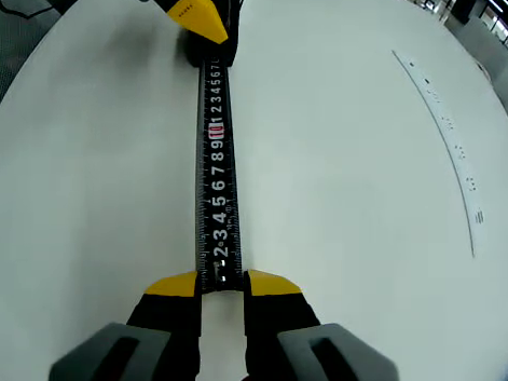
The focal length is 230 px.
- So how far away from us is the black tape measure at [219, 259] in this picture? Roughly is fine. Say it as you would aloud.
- twelve centimetres
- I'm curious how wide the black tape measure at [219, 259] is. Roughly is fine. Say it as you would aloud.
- two centimetres
